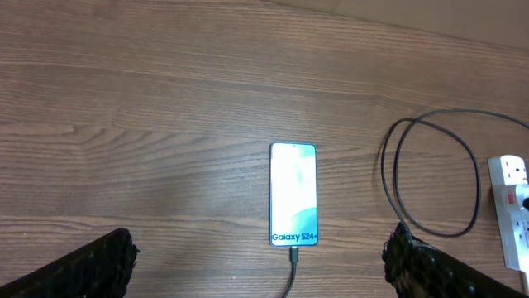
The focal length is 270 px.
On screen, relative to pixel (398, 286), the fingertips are higher.
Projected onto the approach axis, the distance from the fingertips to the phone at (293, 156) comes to 30.6 cm.
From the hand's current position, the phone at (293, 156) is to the right.
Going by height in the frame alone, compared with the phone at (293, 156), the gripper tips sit lower.
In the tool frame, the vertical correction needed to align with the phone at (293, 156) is 12.5 cm down.
